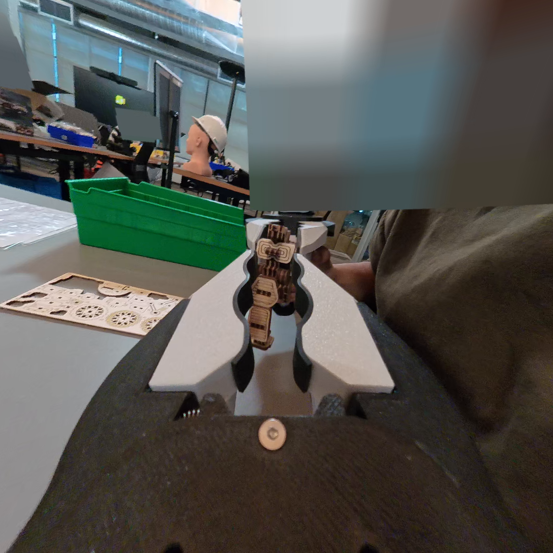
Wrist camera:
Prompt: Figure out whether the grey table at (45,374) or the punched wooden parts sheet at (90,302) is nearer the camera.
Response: grey table

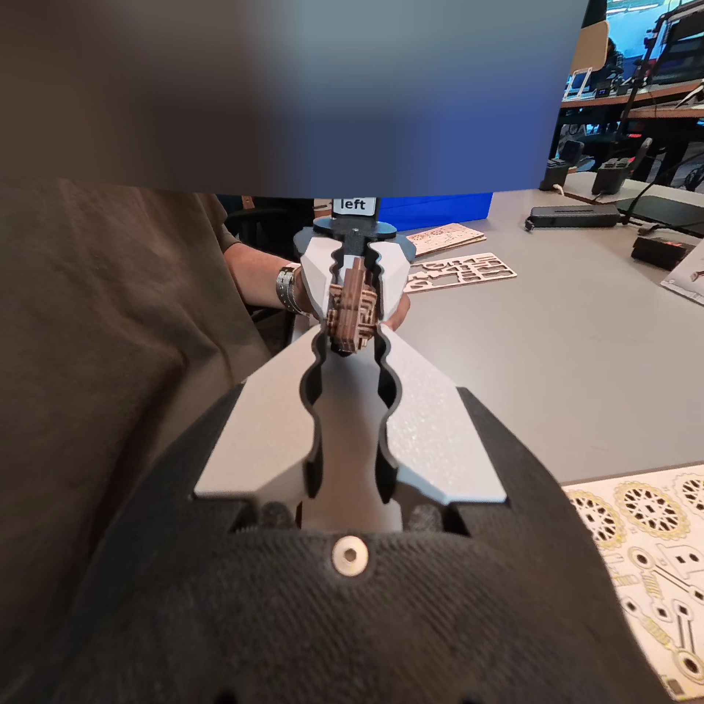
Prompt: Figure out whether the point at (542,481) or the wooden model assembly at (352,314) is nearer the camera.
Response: point at (542,481)

